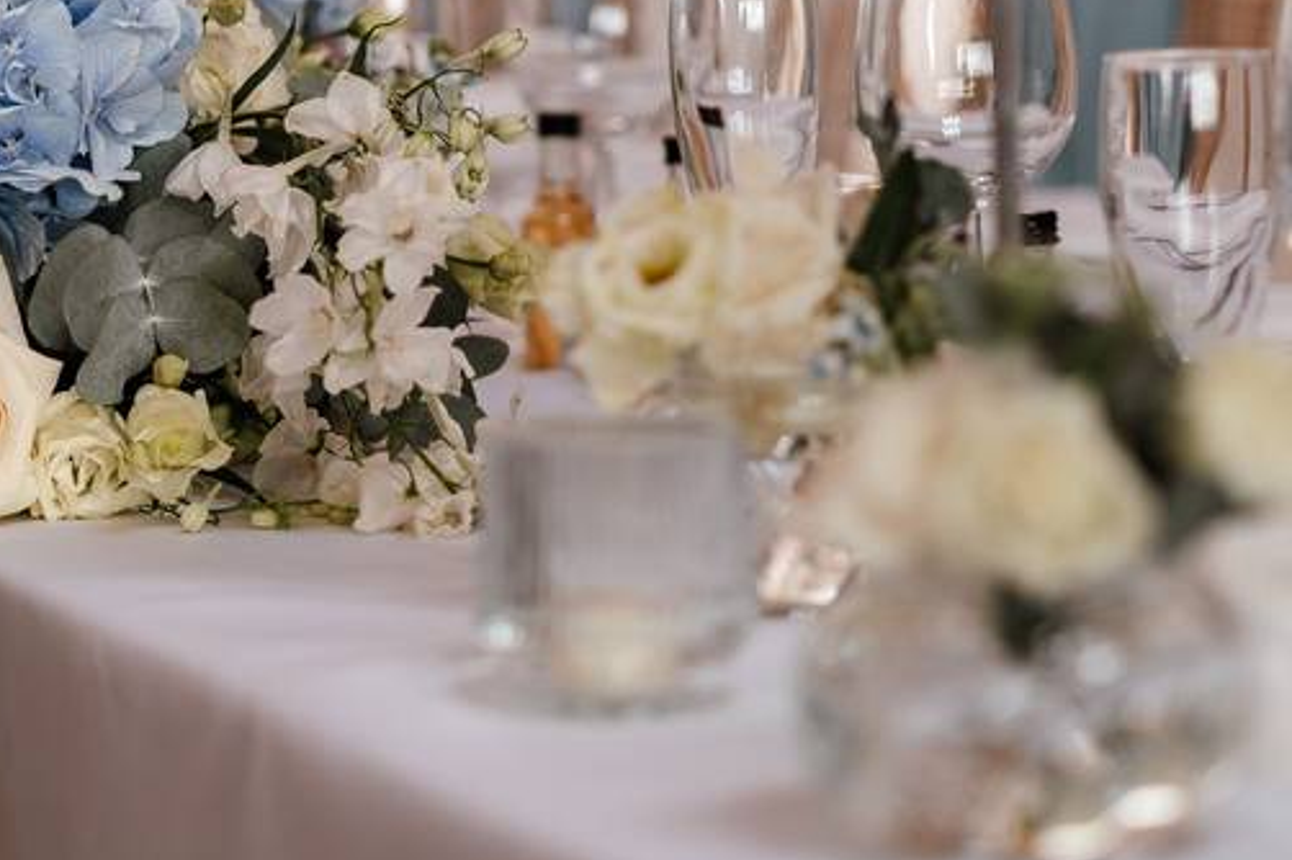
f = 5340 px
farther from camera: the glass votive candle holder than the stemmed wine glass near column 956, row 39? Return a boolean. false
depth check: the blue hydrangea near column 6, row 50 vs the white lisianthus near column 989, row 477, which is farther the blue hydrangea
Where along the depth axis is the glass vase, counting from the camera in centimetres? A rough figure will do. 137 cm
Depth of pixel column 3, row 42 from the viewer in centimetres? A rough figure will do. 186 cm
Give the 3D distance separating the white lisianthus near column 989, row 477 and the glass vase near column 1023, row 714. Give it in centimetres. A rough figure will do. 6 cm
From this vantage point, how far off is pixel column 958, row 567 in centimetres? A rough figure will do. 136 cm
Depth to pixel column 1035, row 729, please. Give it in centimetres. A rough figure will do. 137 cm
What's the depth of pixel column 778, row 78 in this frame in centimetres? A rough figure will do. 193 cm
